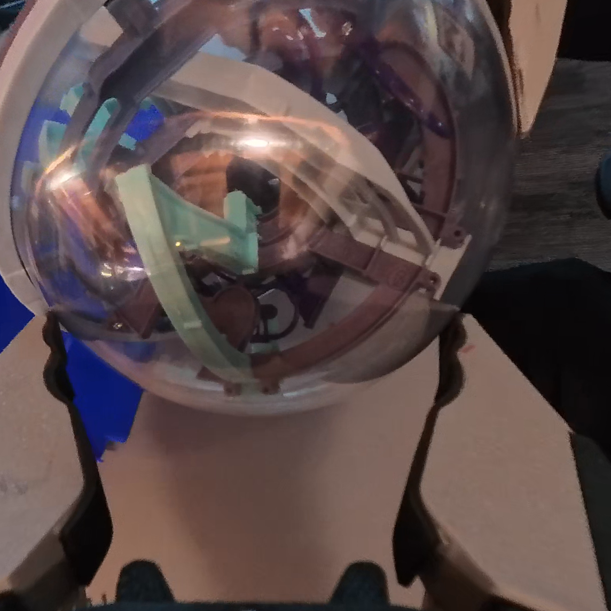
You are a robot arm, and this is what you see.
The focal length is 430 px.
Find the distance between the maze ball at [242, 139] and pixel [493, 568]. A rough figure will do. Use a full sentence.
Pixel [493, 568] lies at a distance from the maze ball at [242, 139] of about 3 inches.
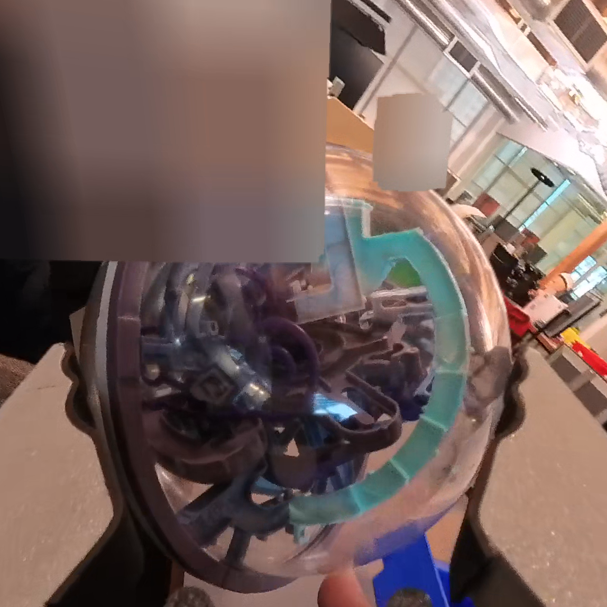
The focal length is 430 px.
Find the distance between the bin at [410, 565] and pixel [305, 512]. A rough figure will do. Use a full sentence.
Pixel [305, 512] lies at a distance from the bin at [410, 565] of about 15 inches.
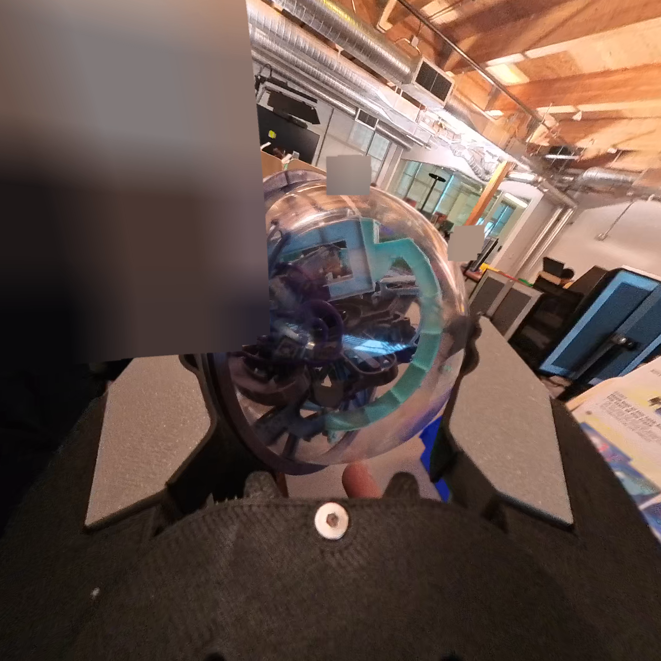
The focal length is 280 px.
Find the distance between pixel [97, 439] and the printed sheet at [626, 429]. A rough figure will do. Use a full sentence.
The printed sheet at [626, 429] lies at a distance from pixel [97, 439] of about 26 inches.
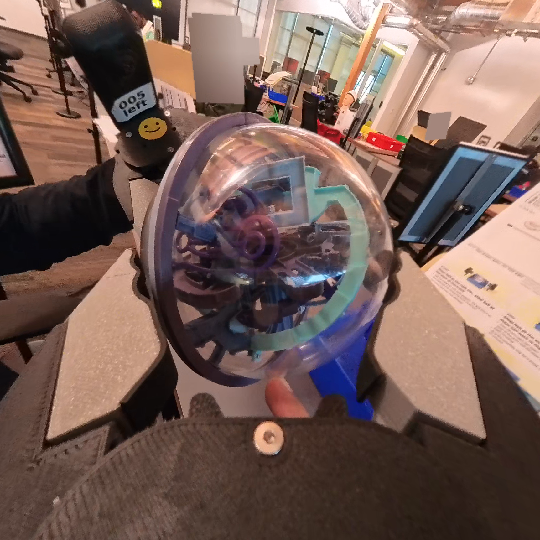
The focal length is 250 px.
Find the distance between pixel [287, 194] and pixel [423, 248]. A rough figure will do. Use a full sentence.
Pixel [423, 248] lies at a distance from pixel [287, 194] of about 36 inches.
